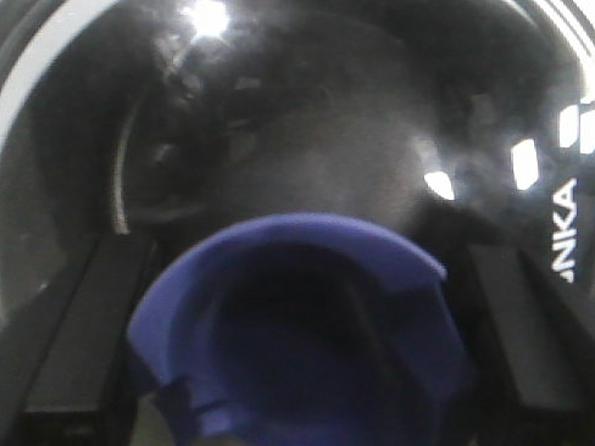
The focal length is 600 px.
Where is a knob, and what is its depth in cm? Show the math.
Pixel: (295, 296)
Edge pixels: (129, 340), (461, 340)
Size in the image = 461 - 129 = 332 px
Actual size ≈ 5.0 cm
Depth = focal length * actual size / size in the image = 600 * 5.0 / 332 = 9.0 cm
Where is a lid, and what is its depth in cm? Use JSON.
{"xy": [282, 104], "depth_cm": 21.9}
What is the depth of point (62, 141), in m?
0.211
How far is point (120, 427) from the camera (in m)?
0.080
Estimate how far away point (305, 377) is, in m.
0.095
